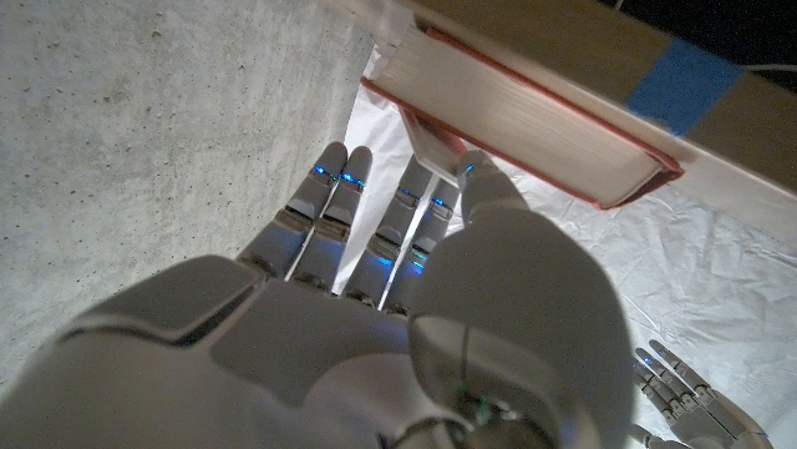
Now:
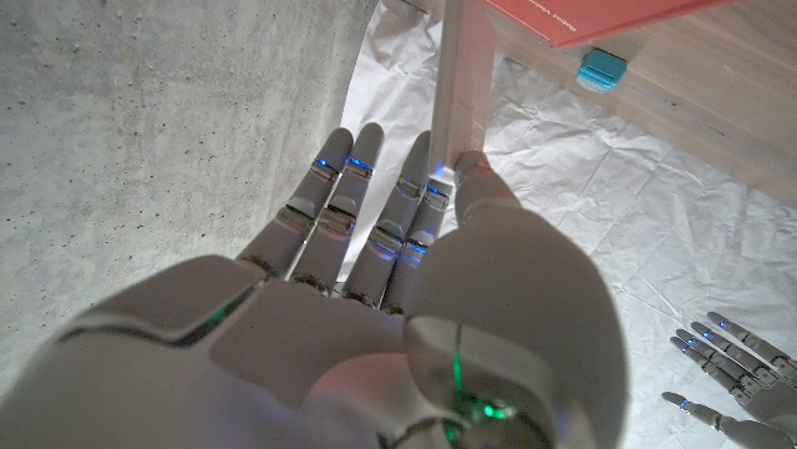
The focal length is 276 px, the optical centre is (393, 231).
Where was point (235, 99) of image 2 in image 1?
[248, 153]
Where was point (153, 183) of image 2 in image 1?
[182, 233]
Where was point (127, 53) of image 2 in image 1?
[164, 140]
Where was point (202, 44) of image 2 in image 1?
[221, 118]
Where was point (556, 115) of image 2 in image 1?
hidden
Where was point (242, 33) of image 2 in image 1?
[253, 101]
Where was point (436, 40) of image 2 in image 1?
hidden
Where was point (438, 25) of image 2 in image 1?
hidden
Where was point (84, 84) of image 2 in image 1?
[133, 171]
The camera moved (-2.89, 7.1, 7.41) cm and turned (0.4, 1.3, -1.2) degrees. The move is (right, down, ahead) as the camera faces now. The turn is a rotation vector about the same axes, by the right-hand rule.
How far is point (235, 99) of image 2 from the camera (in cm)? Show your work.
Same point in image 1: (248, 153)
Lens distortion: small, but non-square pixels can throw off triangulation
Depth by eye ≈ 52.5 cm
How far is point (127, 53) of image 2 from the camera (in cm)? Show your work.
Same point in image 1: (164, 140)
Lens distortion: small, but non-square pixels can throw off triangulation
Depth by eye ≈ 34.1 cm
